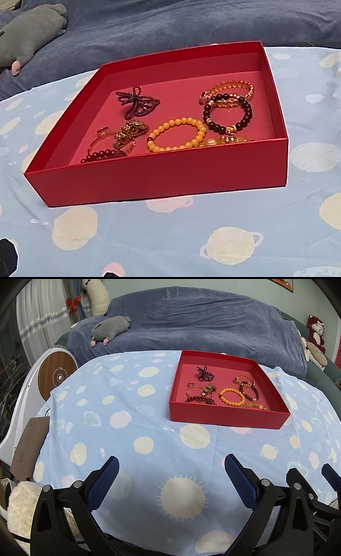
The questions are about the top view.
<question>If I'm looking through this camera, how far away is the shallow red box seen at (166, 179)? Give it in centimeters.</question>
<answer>23.7 centimeters or so.</answer>
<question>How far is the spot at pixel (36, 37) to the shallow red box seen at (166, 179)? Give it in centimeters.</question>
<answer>approx 119.7 centimeters</answer>
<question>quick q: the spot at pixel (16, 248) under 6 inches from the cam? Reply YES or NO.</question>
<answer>NO</answer>
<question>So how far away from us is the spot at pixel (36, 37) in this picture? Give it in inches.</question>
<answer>Close to 45.3 inches.</answer>
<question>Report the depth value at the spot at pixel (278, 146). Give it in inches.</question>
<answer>It's 7.9 inches away.</answer>
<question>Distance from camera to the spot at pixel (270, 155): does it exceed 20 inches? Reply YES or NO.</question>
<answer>NO</answer>
